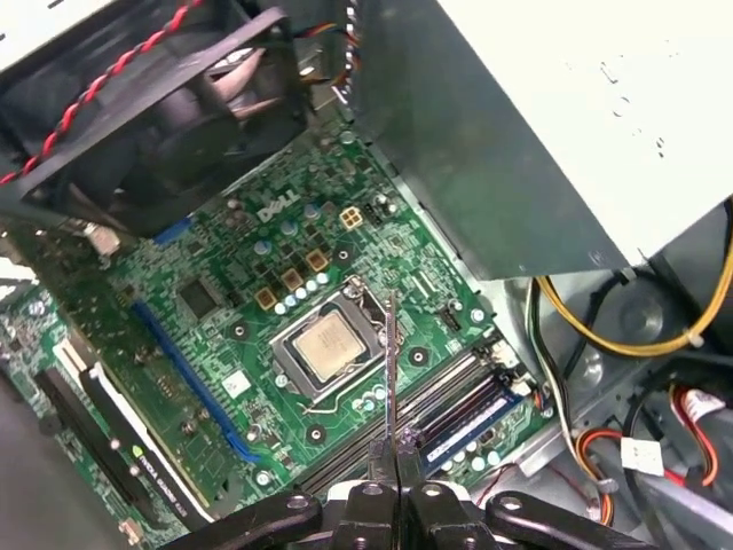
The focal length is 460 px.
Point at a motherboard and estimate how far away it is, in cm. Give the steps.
Pixel: (204, 355)
Edges: (41, 418), (463, 279)
Span in the image = √((463 − 41)² + (418 − 279)²) = 444 px
True span ≈ 25.2 cm
Depth = focal length × true span ÷ span in the image = 460 × 25.2 ÷ 444 = 26.1 cm
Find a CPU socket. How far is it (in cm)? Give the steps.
Pixel: (329, 348)
Edges: (290, 380), (381, 308)
Span in the image = √((381 − 290)² + (380 − 308)²) = 116 px
True span ≈ 6.6 cm
Depth = focal length × true span ÷ span in the image = 460 × 6.6 ÷ 116 = 26.2 cm
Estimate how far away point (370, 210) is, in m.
0.27
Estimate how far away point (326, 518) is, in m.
0.11
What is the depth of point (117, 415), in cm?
19.1
